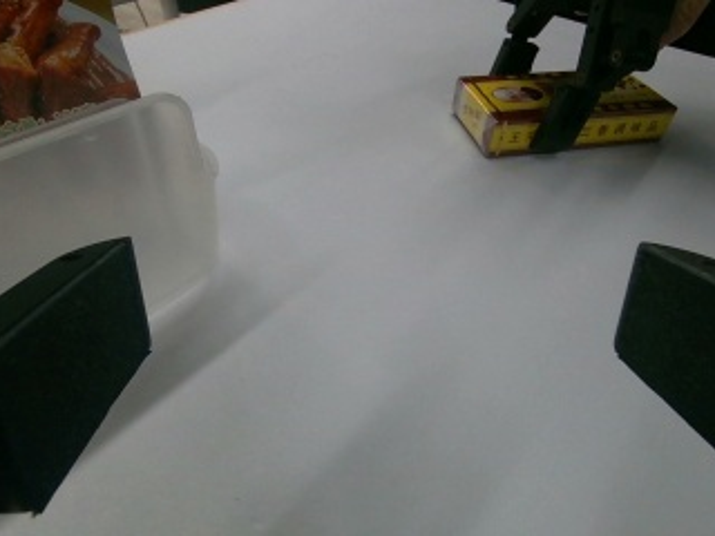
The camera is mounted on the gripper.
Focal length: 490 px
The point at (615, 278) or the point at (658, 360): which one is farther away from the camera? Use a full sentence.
Of the point at (615, 278) and the point at (658, 360), the camera is farther from the point at (615, 278).
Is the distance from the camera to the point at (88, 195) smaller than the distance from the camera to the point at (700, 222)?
yes
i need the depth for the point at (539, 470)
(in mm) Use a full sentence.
In camera coordinates, the point at (539, 470) has a depth of 160 mm.
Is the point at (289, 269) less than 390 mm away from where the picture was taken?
yes
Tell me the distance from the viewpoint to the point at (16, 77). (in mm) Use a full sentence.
The range from the camera to the point at (16, 77) is 180 mm.
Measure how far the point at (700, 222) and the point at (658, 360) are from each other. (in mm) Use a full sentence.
A straight line from the point at (700, 222) to the point at (658, 360) would be 221 mm long.
